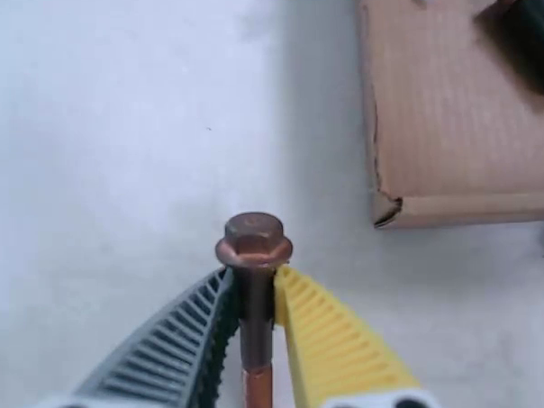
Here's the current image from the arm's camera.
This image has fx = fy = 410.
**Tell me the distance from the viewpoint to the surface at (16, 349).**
6.7 in.

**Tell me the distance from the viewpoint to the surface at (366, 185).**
6.9 in.

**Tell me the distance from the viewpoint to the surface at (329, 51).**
7.5 in.

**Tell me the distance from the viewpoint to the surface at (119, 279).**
6.8 in.

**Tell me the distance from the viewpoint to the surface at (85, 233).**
7.1 in.

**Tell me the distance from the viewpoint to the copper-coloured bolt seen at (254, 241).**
4.8 in.

